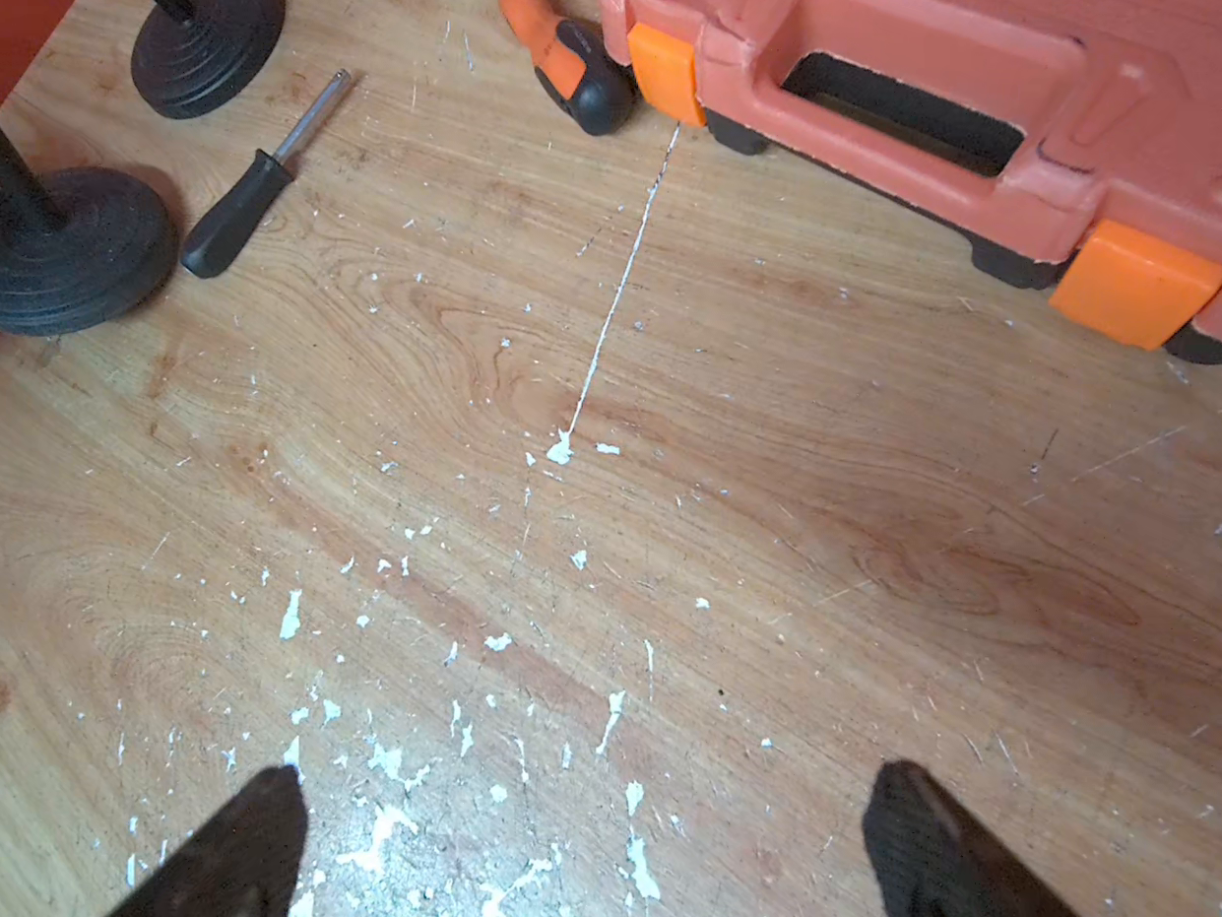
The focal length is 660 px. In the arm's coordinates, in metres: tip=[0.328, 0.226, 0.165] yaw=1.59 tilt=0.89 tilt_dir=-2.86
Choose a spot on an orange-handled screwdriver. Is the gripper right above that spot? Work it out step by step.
Orange-handled screwdriver: at (587, 84)
Spot straight below the gripper: (724, 751)
Gap right in the picture: about -0.039 m
Gap up in the picture: about 0.257 m
Picture right, in the arm's axes = (cos(yaw), sin(yaw)) = (cos(1.59), sin(1.59)) = (-0.019, 1.000)
Picture up, in the arm's axes = (-sin(yaw), cos(yaw)) = (-1.000, -0.019)
Move = gap right * picture right + gap up * picture up = -0.039 * (-0.019, 1.000) + 0.257 * (-1.000, -0.019) = (-0.256, -0.044) m
Goal = tip + move = (0.328, 0.226) + (-0.256, -0.044) = (0.072, 0.182) m
Distance to move = sqrt((-0.256)^2 + (-0.044)^2) = 0.260 m
Lined up (within 0.02 m)? 0.260 >= 0.02, so no
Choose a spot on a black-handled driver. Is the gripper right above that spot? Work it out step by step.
Black-handled driver: at (232, 220)
Spot straight below the gripper: (724, 751)
Gap right in the picture: about -0.256 m
Gap up in the picture: about 0.251 m
Picture right, in the arm's axes = (cos(yaw), sin(yaw)) = (cos(1.59), sin(1.59)) = (-0.019, 1.000)
Picture up, in the arm's axes = (-sin(yaw), cos(yaw)) = (-1.000, -0.019)
Move = gap right * picture right + gap up * picture up = -0.256 * (-0.019, 1.000) + 0.251 * (-1.000, -0.019) = (-0.246, -0.261) m
Goal = tip + move = (0.328, 0.226) + (-0.246, -0.261) = (0.082, -0.035) m
Distance to move = sqrt((-0.246)^2 + (-0.261)^2) = 0.359 m
Lined up (within 0.02 m)? 0.359 >= 0.02, so no
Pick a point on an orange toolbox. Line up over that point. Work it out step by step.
Orange toolbox: at (1158, 63)
Spot straight below the gripper: (724, 751)
Gap right in the picture: about 0.149 m
Gap up in the picture: about 0.180 m
Picture right, in the arm's axes = (cos(yaw), sin(yaw)) = (cos(1.59), sin(1.59)) = (-0.019, 1.000)
Picture up, in the arm's axes = (-sin(yaw), cos(yaw)) = (-1.000, -0.019)
Move = gap right * picture right + gap up * picture up = 0.149 * (-0.019, 1.000) + 0.180 * (-1.000, -0.019) = (-0.183, 0.146) m
Goal = tip + move = (0.328, 0.226) + (-0.183, 0.146) = (0.145, 0.372) m
Distance to move = sqrt((-0.183)^2 + 0.146^2) = 0.234 m
Lined up before the move (within 0.02 m)? 0.234 >= 0.02, so no
